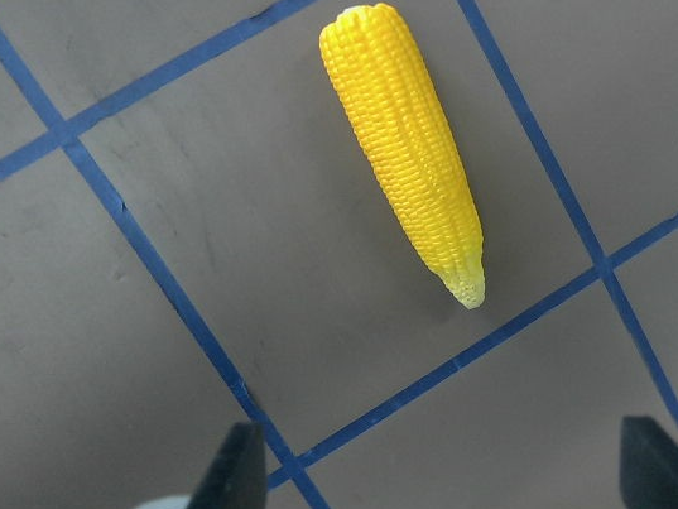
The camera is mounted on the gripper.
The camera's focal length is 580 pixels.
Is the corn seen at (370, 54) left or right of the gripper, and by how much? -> 2.4 cm left.
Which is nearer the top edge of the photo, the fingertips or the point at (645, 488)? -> The fingertips.
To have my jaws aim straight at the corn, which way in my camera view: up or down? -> Up.
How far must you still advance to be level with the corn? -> 15.7 cm.
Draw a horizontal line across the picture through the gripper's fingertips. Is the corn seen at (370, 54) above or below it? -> Above.
